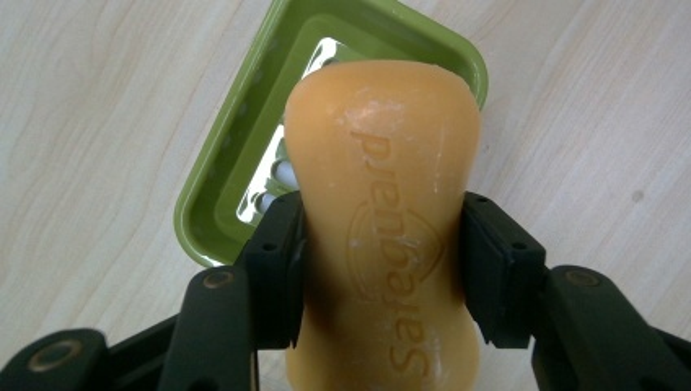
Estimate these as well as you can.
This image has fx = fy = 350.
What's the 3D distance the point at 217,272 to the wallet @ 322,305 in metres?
This photo doesn't show any wallet.
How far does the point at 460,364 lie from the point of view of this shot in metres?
0.082 m
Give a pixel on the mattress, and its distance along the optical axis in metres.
I can't see the mattress here.
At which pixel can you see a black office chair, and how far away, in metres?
I can't answer that: there isn't a black office chair in the photo.
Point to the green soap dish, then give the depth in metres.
214,191, 0.150 m
